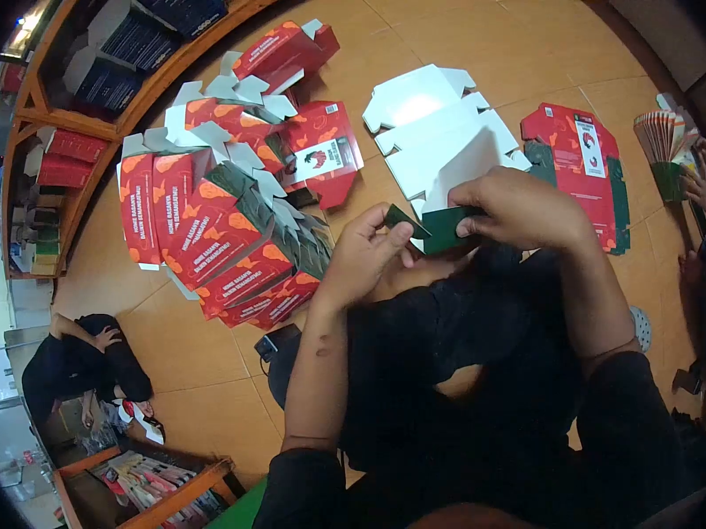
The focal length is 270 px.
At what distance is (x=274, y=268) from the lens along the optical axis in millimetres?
393

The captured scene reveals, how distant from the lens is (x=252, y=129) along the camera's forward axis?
38.9cm

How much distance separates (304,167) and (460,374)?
0.540 metres

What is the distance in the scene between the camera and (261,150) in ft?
1.336

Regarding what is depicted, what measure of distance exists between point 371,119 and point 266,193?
31.9 centimetres

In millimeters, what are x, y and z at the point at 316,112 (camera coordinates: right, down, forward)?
(-82, -334, 524)

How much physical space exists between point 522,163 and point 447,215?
360 mm

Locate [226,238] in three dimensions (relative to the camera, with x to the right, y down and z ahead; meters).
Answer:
(-0.177, -0.037, 0.350)

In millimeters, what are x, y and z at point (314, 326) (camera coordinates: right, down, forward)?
(-43, 70, 298)

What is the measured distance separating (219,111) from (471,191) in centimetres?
40.8

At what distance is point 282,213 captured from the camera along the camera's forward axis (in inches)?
18.83

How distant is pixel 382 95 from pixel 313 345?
572 mm

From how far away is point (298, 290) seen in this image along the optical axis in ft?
1.477

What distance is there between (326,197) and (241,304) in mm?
267

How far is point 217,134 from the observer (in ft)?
1.229

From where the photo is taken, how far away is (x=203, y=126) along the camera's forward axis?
0.373 metres

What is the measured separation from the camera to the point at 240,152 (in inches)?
15.64

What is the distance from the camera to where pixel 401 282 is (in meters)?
0.558
